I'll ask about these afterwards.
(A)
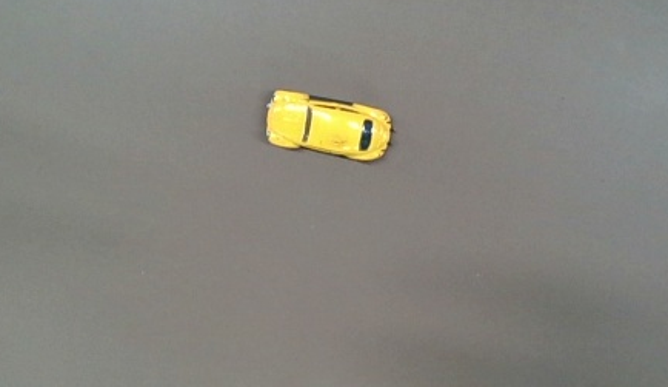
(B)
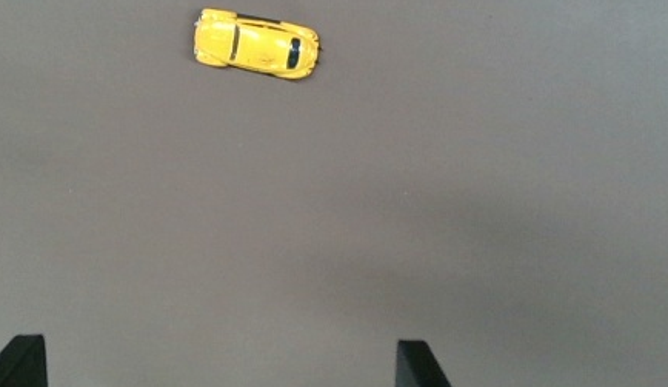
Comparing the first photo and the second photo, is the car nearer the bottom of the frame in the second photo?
no
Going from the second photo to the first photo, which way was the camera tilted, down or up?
up
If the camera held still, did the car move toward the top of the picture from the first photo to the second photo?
yes
